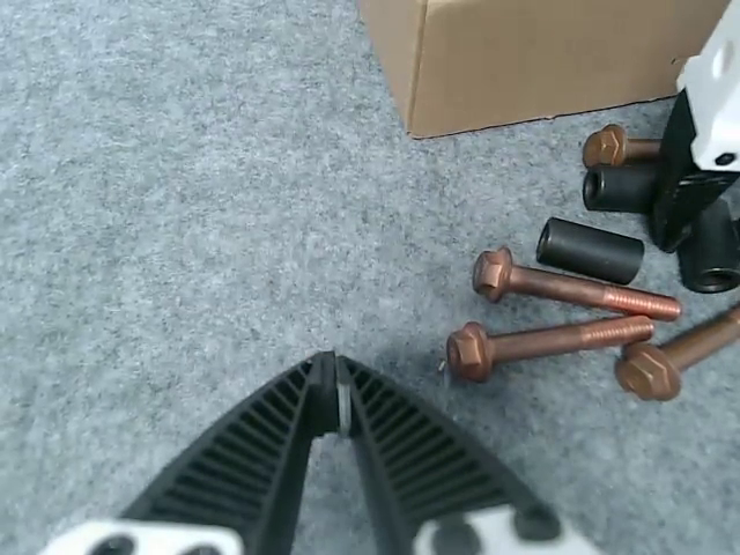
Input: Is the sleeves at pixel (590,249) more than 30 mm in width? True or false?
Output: false
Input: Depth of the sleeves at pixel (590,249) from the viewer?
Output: 0.190 m
